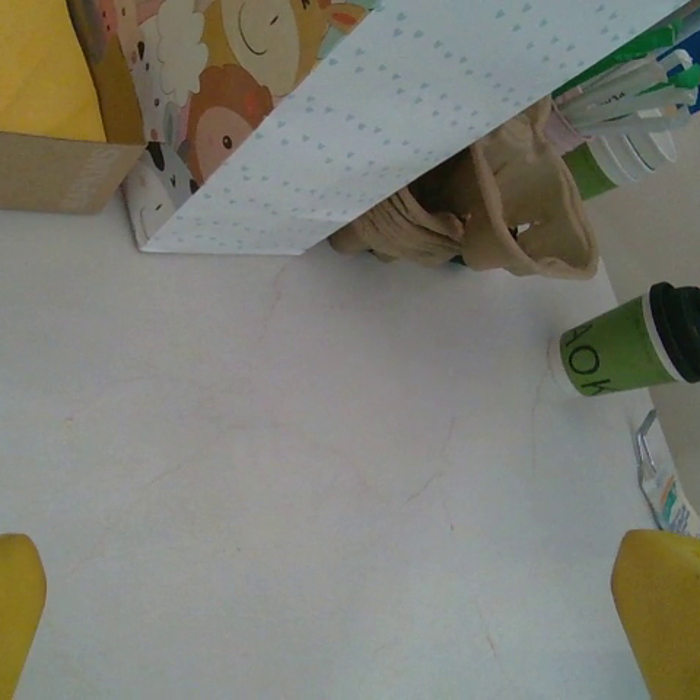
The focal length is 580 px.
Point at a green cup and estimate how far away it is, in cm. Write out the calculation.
Position in the image: (652, 341)
Endpoints: (626, 304), (637, 387)
Span in pixels = √((637 − 626)² + (387 − 304)²) = 84 px
Physical span ≈ 7.3 cm
Distance = focal length × physical span ÷ span in pixels = 580 × 7.3 ÷ 84 = 50.4 cm
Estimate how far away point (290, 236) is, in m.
0.33
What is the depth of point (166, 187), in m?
0.26
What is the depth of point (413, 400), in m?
0.39
